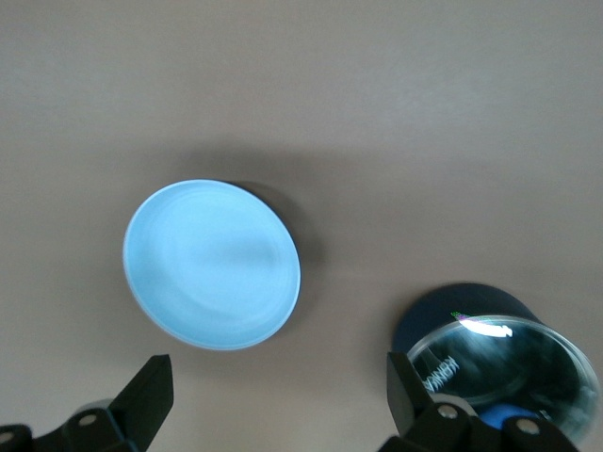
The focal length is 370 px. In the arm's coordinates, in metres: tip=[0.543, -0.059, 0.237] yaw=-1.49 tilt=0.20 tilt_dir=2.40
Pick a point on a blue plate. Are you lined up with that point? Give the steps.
Blue plate: pixel (212, 261)
Going straight down, the gripper lands at: (323, 227)
Offset right in the image ≈ -0.130 m
Offset up in the image ≈ -0.043 m
Image right, in the arm's axes = (cos(yaw), sin(yaw)) = (cos(-1.49), sin(-1.49)) = (0.081, -0.997)
Image up, in the arm's axes = (-sin(yaw), cos(yaw)) = (0.997, 0.081)
Move = offset right × image right + offset up × image up = -0.130 × (0.081, -0.997) + (-0.043) × (0.997, 0.081) = (-0.053, 0.126) m
Goal = tip + move = (0.543, -0.059) + (-0.053, 0.126) = (0.490, 0.067) m
Distance to move = √((-0.053)² + 0.126²) = 0.137 m
Lined up (within 0.02 m)? 0.137 ≥ 0.02, so no
